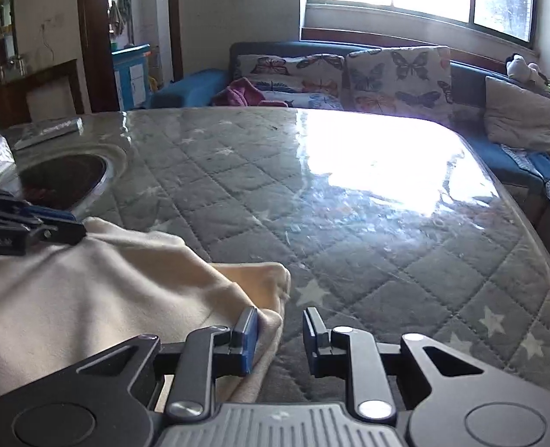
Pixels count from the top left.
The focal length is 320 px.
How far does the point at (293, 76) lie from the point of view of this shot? 1615 mm
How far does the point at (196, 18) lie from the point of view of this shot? 1673 mm
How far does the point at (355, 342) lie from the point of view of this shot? 84 mm
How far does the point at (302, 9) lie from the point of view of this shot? 1717 mm
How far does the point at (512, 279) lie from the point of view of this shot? 217 mm
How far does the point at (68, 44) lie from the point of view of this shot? 1733 mm
